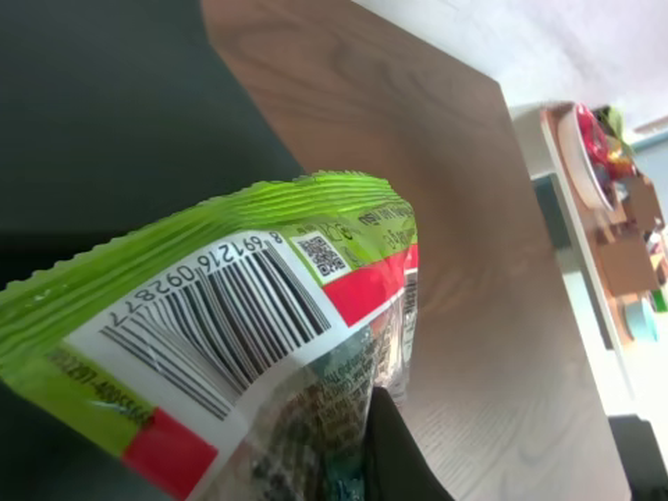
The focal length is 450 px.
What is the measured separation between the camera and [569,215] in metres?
1.070

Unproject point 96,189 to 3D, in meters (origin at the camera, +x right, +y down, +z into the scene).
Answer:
(-0.084, -0.021, 0.159)

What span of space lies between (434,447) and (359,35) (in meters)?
0.423

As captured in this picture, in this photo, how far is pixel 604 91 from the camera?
111.9cm

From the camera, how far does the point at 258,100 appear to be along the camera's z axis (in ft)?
1.110

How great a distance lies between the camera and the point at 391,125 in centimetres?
49.3

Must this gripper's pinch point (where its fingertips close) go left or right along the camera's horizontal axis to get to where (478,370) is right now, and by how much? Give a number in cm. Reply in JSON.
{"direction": "right", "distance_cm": 15.9}

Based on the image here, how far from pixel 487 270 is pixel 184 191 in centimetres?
48.5

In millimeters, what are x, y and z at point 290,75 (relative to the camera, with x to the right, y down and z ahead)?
(-37, -146, 377)

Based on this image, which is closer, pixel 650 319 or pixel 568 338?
pixel 568 338

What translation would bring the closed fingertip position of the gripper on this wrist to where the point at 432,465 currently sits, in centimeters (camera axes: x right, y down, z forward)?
(8.4, 15.1, 29.0)

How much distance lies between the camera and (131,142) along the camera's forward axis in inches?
7.39

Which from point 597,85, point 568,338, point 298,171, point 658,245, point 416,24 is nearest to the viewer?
point 298,171

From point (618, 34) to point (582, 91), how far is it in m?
0.244

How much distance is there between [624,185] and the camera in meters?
1.179

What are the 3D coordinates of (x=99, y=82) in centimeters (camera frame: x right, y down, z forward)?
(-10.5, -7.5, 20.2)

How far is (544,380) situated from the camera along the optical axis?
64.9cm

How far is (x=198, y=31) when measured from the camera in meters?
0.308

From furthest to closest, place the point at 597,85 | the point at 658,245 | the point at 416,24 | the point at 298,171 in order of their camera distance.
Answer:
1. the point at 658,245
2. the point at 597,85
3. the point at 416,24
4. the point at 298,171

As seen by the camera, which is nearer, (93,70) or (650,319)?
(93,70)

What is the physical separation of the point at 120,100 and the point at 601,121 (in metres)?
1.368

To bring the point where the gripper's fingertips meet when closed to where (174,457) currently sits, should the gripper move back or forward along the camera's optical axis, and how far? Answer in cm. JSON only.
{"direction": "back", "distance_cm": 3.1}

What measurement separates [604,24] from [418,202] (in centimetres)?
60.2

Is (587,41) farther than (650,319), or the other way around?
(650,319)

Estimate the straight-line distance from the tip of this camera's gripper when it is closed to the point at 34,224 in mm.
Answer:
108

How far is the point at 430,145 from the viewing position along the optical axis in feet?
1.835

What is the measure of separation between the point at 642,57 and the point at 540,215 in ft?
1.583
